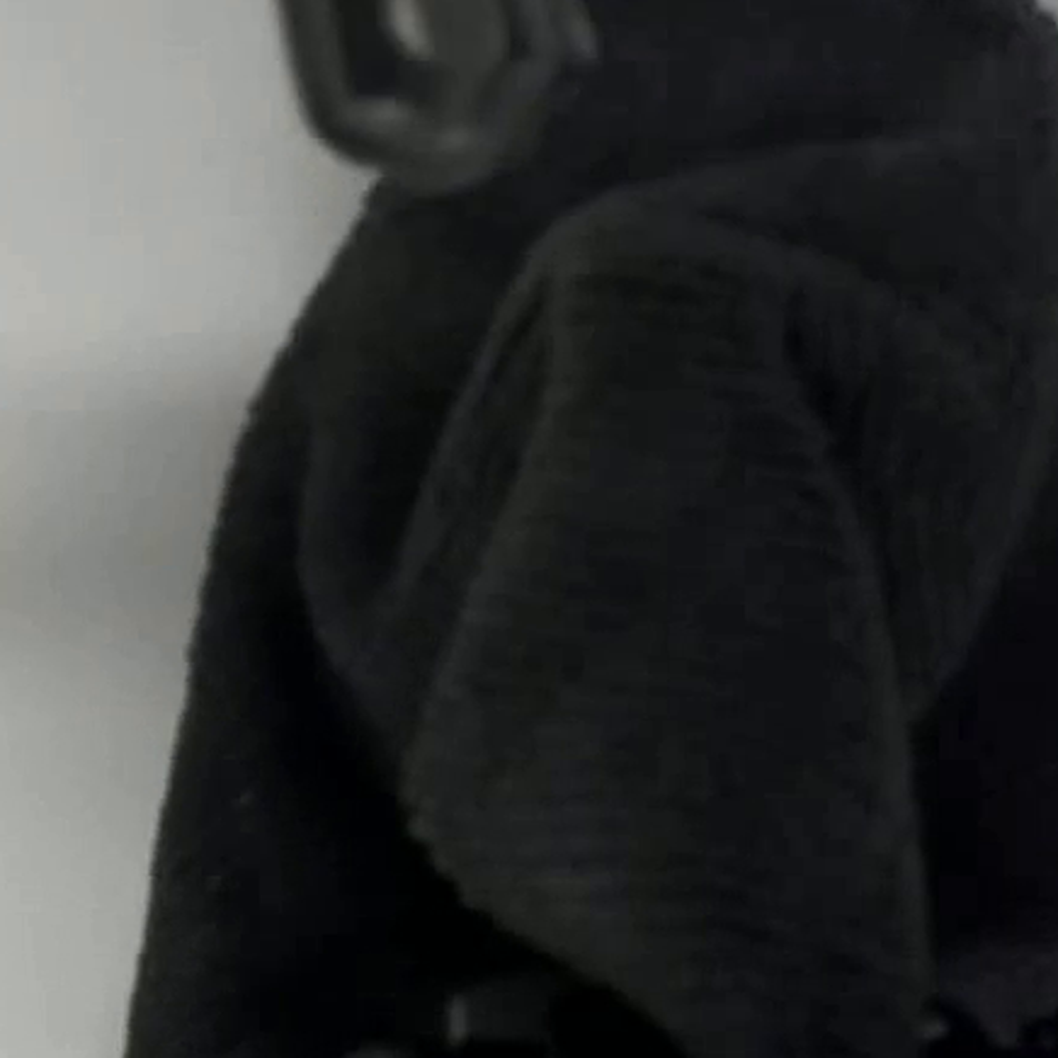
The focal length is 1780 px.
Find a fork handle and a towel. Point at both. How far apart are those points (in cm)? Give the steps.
Fork handle: at (438, 25), depth ≈ 11.6 cm
Towel: at (683, 668), depth ≈ 11.5 cm
Gap in the image plane ≈ 4.5 cm
Depth gap = 11.6 − 11.5 = 0.1 cm
Straight-line distance = √(gap in the image plane² + depth gap²) = √(4.5² + 0.1²) = 4.5 cm
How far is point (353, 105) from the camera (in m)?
0.118
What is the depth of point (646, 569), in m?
0.117
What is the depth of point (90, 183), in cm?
16.9
